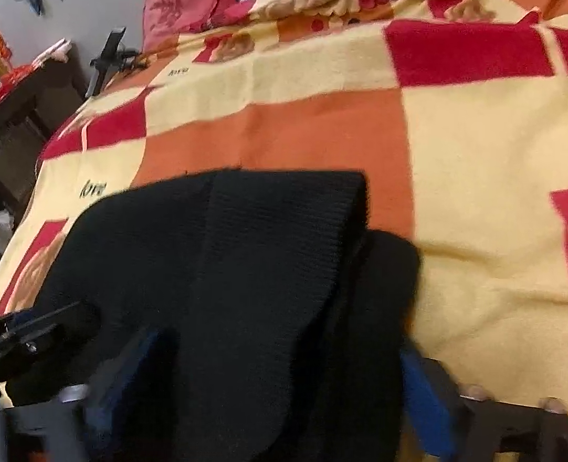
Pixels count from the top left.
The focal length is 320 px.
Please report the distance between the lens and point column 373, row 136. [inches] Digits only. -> 7.7
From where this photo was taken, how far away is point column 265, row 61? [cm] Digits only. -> 23.7
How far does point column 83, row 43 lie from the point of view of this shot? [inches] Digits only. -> 51.2
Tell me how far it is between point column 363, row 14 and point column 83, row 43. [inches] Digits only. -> 62.2
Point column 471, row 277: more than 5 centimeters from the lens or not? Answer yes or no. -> yes
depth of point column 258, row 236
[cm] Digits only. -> 11.4
